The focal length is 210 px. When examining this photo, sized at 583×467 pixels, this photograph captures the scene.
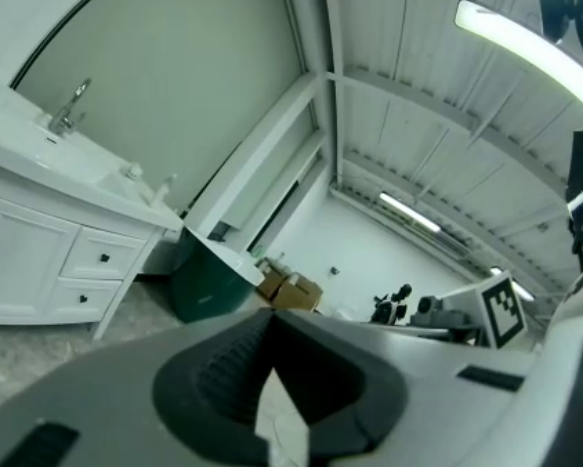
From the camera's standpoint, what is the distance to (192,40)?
2.758 ft

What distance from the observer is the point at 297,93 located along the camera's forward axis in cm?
180.1

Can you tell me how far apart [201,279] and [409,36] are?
8.218ft

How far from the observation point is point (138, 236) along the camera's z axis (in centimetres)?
70.3

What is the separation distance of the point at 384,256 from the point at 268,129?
12.508 feet

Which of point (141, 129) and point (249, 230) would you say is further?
point (249, 230)

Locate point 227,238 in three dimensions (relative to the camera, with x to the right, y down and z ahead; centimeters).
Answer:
(-86.6, 7.6, 274.2)

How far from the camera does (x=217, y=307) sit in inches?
55.54

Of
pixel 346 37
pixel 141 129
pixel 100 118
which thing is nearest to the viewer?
pixel 100 118

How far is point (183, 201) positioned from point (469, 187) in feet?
11.203

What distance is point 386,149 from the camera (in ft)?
9.217

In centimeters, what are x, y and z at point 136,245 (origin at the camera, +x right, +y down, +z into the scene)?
(-62.0, 6.2, 71.4)

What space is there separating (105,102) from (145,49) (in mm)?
360

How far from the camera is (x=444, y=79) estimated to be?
134.1cm

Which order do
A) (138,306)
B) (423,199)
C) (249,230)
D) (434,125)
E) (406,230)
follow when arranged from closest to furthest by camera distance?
(138,306)
(434,125)
(249,230)
(423,199)
(406,230)

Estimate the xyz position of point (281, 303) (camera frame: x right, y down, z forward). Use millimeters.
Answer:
(-152, 1092, 3208)

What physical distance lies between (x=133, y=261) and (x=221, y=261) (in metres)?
0.557

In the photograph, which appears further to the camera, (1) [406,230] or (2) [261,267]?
(1) [406,230]

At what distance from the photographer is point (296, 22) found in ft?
4.193

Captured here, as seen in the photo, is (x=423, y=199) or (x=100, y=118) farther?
(x=423, y=199)

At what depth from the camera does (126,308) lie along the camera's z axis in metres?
1.094

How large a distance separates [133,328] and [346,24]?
2.916 meters

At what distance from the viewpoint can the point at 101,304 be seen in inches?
27.33
